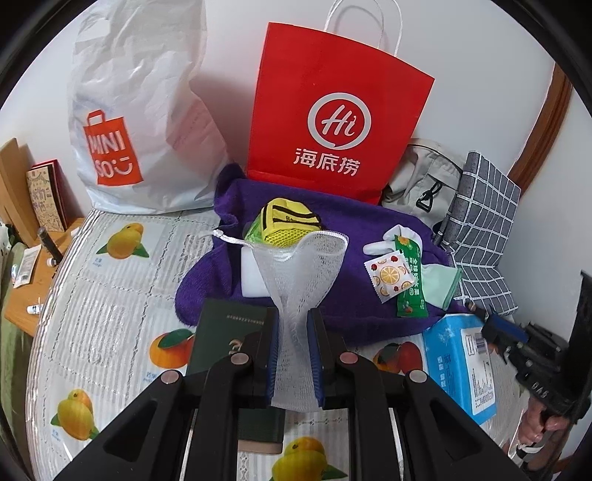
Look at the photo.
which one is more distant the beige bag at pixel (418, 181) or the dark green book at pixel (225, 336)
the beige bag
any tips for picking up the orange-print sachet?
Pinch it lightly by an edge so the thin packet doesn't get crushed or torn.
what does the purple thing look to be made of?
soft towel-like fabric
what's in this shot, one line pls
A black two-finger gripper holds a white mesh pouch over a fruit-print table cover with a purple towel, packets and shopping bags on it, while another robot gripper or device is at the right.
Could you estimate how far the orange-print sachet at pixel (388, 275) is from the camera?
293 millimeters
